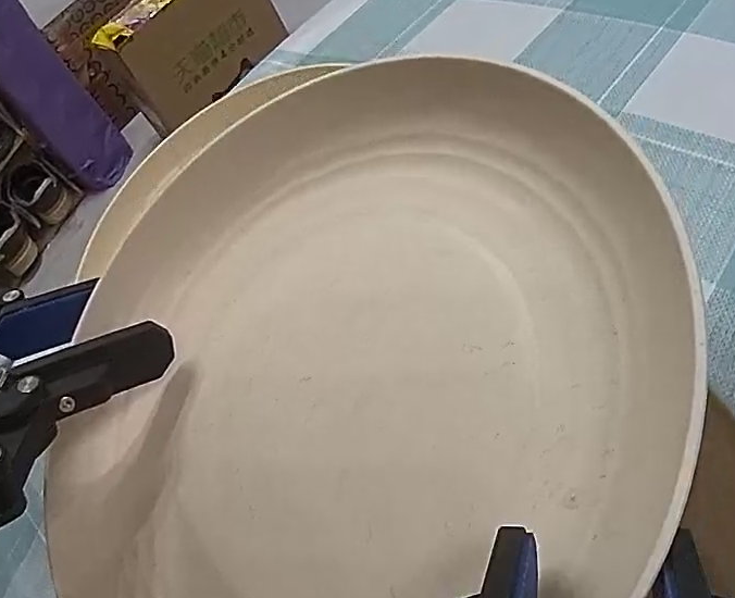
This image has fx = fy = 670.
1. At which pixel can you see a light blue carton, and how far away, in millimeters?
Not in view.
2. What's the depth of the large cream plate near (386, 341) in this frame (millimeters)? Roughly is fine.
175 mm.
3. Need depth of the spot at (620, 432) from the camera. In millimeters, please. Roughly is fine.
127 mm.
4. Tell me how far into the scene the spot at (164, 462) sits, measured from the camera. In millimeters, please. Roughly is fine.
198 mm.
